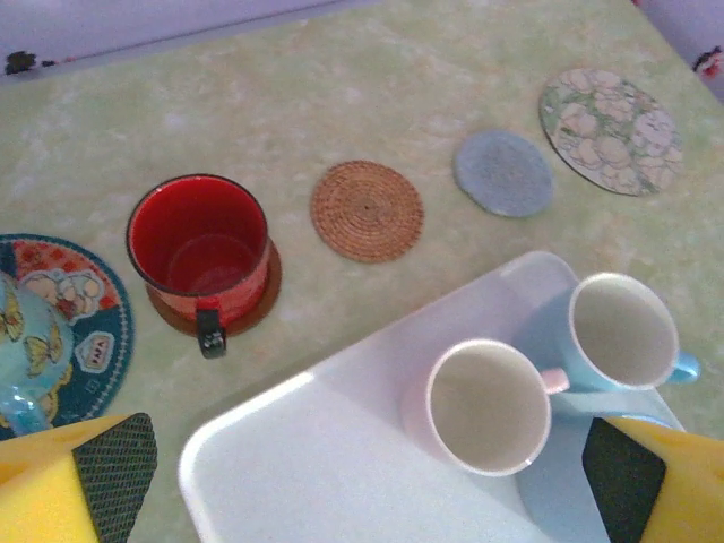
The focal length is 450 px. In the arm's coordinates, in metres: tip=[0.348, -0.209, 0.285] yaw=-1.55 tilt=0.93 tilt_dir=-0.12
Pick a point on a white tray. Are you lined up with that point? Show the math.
White tray: pixel (312, 463)
Spot straight below the gripper: (305, 446)
Error right in the picture ≈ 0.007 m
Error up in the picture ≈ -0.012 m
Picture right, in the arm's axes = (cos(yaw), sin(yaw)) = (cos(-1.55), sin(-1.55)) = (0.021, -1.000)
Picture up, in the arm's axes = (-sin(yaw), cos(yaw)) = (1.000, 0.021)
Move = error right · picture right + error up · picture up = 0.007 · (0.021, -1.000) + (-0.012) · (1.000, 0.021) = (-0.012, -0.007) m
New position = tip + move = (0.348, -0.209) + (-0.012, -0.007) = (0.336, -0.216) m
Length of the move = √((-0.012)² + (-0.007)²) = 0.014 m
Lined up (within 0.02 m)? 0.014 < 0.02, so yes
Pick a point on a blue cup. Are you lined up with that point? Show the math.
Blue cup: pixel (606, 330)
Spot straight below the gripper: (305, 446)
Error right in the picture ≈ 0.234 m
Error up in the picture ≈ 0.088 m
Picture right, in the arm's axes = (cos(yaw), sin(yaw)) = (cos(-1.55), sin(-1.55)) = (0.021, -1.000)
Picture up, in the arm's axes = (-sin(yaw), cos(yaw)) = (1.000, 0.021)
Move = error right · picture right + error up · picture up = 0.234 · (0.021, -1.000) + 0.088 · (1.000, 0.021) = (0.093, -0.232) m
New position = tip + move = (0.348, -0.209) + (0.093, -0.232) = (0.441, -0.441) m
Length of the move = √(0.093² + (-0.232)²) = 0.250 m
Lined up (within 0.02 m)? 0.250 ≥ 0.02, so no
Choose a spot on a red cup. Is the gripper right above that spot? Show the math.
Red cup: pixel (197, 234)
Spot straight below the gripper: (305, 446)
Error right in the picture ≈ -0.098 m
Error up in the picture ≈ 0.158 m
Picture right, in the arm's axes = (cos(yaw), sin(yaw)) = (cos(-1.55), sin(-1.55)) = (0.021, -1.000)
Picture up, in the arm's axes = (-sin(yaw), cos(yaw)) = (1.000, 0.021)
Move = error right · picture right + error up · picture up = -0.098 · (0.021, -1.000) + 0.158 · (1.000, 0.021) = (0.156, 0.101) m
New position = tip + move = (0.348, -0.209) + (0.156, 0.101) = (0.504, -0.108) m
Length of the move = √(0.156² + 0.101²) = 0.186 m
Lined up (within 0.02 m)? 0.186 ≥ 0.02, so no
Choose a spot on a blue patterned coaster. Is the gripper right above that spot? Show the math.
Blue patterned coaster: pixel (501, 170)
Spot straight below the gripper: (305, 446)
Error right in the picture ≈ 0.188 m
Error up in the picture ≈ 0.272 m
Picture right, in the arm's axes = (cos(yaw), sin(yaw)) = (cos(-1.55), sin(-1.55)) = (0.021, -1.000)
Picture up, in the arm's axes = (-sin(yaw), cos(yaw)) = (1.000, 0.021)
Move = error right · picture right + error up · picture up = 0.188 · (0.021, -1.000) + 0.272 · (1.000, 0.021) = (0.276, -0.182) m
New position = tip + move = (0.348, -0.209) + (0.276, -0.182) = (0.624, -0.391) m
Length of the move = √(0.276² + (-0.182)²) = 0.331 m
Lined up (within 0.02 m)? 0.331 ≥ 0.02, so no
